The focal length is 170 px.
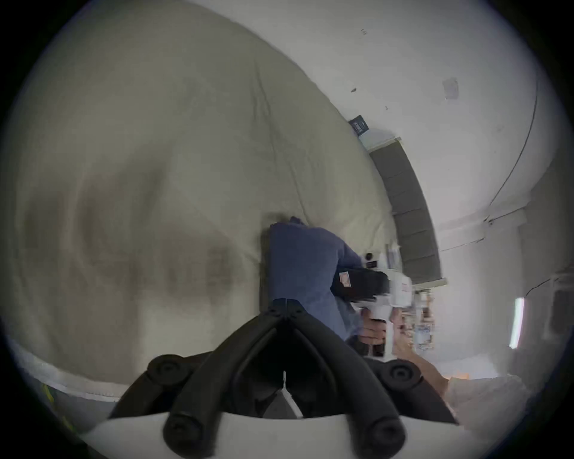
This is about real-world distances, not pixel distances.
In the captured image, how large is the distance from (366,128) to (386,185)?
19.68 inches

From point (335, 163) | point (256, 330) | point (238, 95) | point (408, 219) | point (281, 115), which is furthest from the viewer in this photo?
point (408, 219)

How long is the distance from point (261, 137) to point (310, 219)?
0.471 feet

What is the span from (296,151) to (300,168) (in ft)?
0.122

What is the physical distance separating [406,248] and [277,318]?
1.152 metres

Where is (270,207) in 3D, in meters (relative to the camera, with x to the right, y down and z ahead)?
(-0.020, -0.027, 0.200)

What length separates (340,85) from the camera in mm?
791

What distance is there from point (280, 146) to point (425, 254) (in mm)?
1102

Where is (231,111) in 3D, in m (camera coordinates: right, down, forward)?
(-0.076, -0.160, 0.185)

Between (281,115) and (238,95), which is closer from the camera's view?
(238,95)

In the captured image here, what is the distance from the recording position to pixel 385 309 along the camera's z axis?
0.250 metres

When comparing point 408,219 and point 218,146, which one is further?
point 408,219

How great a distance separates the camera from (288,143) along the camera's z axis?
0.886 feet

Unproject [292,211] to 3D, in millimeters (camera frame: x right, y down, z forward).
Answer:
(7, -26, 231)

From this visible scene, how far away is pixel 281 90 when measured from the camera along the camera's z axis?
32.7 cm

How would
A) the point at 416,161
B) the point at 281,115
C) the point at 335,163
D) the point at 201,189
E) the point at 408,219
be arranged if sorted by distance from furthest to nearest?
the point at 416,161
the point at 408,219
the point at 335,163
the point at 281,115
the point at 201,189

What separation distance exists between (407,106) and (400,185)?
0.649 m

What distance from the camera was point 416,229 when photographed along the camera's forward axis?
0.910 m

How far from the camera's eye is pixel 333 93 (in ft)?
2.804

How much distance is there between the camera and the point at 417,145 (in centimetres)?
118.4

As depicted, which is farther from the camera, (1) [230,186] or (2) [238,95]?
(2) [238,95]

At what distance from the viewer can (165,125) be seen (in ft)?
0.378

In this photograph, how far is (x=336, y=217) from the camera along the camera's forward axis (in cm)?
33.7
